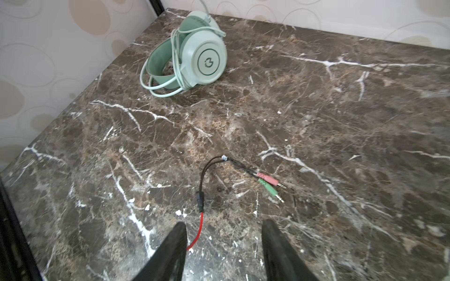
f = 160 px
From the camera's view, which side of the gripper is the mint-green headphones not on, right or left?
[a] left
[b] right
b
Before grasping, the arm should get the marble into the image centre. Should the camera yaw left or right?
[a] right
[b] left
a
If the mint-green headphones and the marble traded places, would the mint-green headphones end up to the left or right of the marble?
[a] right
[b] left
a
If y increases upward from the bottom of the image, is the y of the mint-green headphones minus the y of the marble positive or negative?
[a] positive
[b] negative
a
